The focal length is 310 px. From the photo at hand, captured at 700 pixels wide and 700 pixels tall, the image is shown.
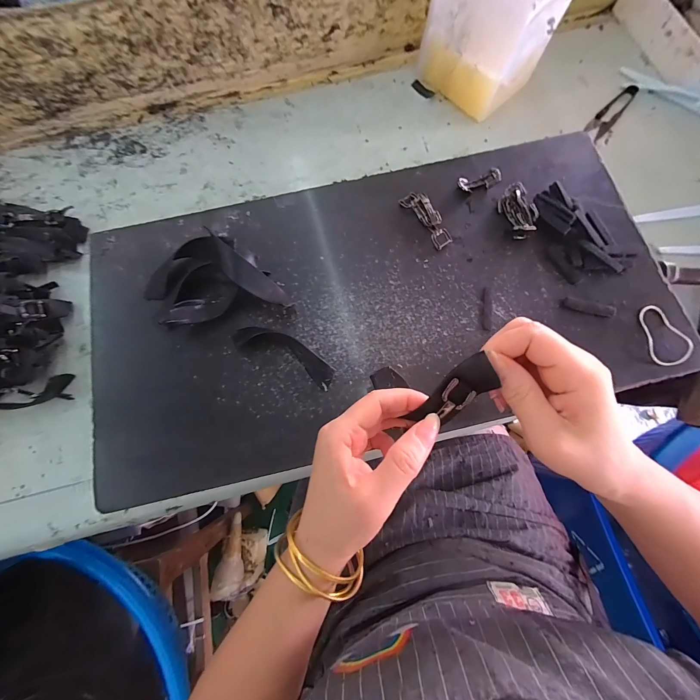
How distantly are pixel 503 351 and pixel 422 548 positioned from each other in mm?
250

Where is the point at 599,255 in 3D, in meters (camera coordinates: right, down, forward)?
(0.256, -0.097, 0.313)

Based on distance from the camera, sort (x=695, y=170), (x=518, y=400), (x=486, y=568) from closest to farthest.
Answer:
(x=518, y=400) → (x=486, y=568) → (x=695, y=170)

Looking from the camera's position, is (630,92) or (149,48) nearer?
(149,48)

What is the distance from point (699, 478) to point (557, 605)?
1.177 ft

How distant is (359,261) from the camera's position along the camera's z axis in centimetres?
33.3

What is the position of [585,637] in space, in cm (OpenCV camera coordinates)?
(15.0, 18.3, 19.4)

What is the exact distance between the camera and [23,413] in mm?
320

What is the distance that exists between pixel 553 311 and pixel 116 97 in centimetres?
60.9

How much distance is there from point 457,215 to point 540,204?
0.09 metres

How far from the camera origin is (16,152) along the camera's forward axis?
1.373 ft

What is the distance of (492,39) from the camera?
1.107 ft

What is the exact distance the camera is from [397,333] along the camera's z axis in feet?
1.02

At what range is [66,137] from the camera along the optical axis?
16.69 inches

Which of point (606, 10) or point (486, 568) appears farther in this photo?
point (606, 10)

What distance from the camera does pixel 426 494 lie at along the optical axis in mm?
354

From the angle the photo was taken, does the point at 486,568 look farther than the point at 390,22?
No

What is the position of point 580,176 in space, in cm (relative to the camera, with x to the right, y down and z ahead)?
(26.8, -20.2, 35.6)

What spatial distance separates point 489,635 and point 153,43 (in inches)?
26.08

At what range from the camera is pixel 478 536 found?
0.33m

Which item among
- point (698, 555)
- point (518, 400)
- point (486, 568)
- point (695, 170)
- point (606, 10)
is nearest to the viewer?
point (518, 400)

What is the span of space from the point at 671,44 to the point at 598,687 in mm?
694

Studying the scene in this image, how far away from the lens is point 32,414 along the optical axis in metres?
0.32
